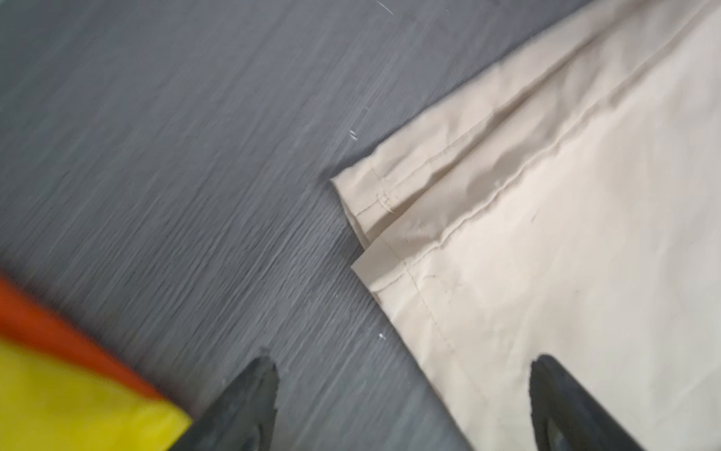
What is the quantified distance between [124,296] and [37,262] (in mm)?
50

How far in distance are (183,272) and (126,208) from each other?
0.157 ft

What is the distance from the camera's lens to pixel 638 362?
0.674 feet

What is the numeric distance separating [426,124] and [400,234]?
2.58 inches

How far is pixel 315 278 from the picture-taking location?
212 mm

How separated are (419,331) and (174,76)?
20.3 centimetres

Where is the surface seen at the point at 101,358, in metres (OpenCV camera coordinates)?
(-0.133, 0.062, 0.209)

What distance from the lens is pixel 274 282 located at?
0.213 m

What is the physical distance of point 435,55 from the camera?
21.0 centimetres

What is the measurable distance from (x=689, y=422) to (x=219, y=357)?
278 mm

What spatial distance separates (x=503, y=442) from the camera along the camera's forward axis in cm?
20.9

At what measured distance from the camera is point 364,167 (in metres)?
0.206

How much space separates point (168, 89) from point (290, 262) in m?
0.122

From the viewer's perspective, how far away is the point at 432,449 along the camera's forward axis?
210 millimetres

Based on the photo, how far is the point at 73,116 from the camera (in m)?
0.218

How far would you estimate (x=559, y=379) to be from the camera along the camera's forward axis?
0.082 metres

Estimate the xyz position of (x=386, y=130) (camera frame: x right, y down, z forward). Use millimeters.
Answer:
(17, -56, 212)

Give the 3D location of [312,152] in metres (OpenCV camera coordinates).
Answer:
(-0.028, -0.042, 0.213)
